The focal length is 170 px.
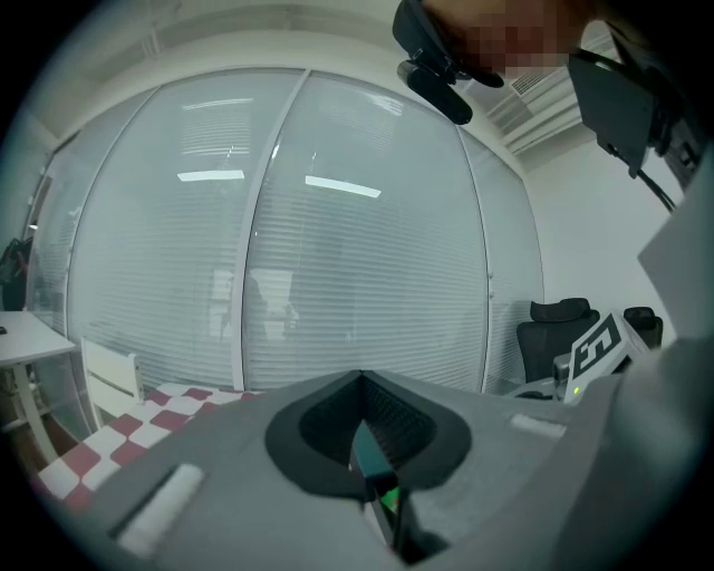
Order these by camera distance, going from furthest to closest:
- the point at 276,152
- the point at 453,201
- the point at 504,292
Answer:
1. the point at 504,292
2. the point at 453,201
3. the point at 276,152

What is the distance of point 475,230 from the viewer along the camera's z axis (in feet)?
2.458

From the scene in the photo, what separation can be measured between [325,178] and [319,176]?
0.85 inches

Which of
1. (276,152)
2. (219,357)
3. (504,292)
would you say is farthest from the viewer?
(504,292)

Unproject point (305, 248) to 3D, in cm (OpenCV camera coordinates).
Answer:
(-16.8, -11.7, 50.3)

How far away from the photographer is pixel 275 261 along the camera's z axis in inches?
18.64

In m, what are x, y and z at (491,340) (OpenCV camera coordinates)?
(0.707, 0.295, 0.740)

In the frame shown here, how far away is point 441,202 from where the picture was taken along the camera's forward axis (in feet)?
2.251

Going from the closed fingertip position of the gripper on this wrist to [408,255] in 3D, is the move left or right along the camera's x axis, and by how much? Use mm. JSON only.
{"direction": "right", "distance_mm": 178}

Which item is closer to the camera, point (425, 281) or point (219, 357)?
point (219, 357)

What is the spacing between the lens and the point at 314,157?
0.524 metres

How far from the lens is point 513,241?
890 mm

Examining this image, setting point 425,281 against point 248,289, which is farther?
point 425,281

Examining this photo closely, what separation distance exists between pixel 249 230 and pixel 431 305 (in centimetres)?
68.8

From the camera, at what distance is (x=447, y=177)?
2.362ft

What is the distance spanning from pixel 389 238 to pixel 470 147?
105.3 cm

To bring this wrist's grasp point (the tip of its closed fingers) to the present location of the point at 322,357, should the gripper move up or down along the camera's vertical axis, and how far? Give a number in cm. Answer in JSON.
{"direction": "down", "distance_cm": 17.2}

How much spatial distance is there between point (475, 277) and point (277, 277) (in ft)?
2.789

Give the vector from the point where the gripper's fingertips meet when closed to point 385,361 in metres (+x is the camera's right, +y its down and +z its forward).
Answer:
(0.084, 0.214, 0.446)

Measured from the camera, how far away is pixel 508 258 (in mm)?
839

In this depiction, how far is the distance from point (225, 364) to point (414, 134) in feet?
4.192

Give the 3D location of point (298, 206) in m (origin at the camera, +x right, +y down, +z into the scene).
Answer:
(-0.198, -0.258, 0.502)

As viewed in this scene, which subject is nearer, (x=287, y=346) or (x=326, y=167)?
(x=287, y=346)

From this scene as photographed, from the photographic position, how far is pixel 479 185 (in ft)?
2.641

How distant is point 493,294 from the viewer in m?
0.750

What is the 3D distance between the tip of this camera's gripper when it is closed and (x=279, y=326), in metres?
0.437

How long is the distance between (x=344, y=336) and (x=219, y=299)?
1.309ft
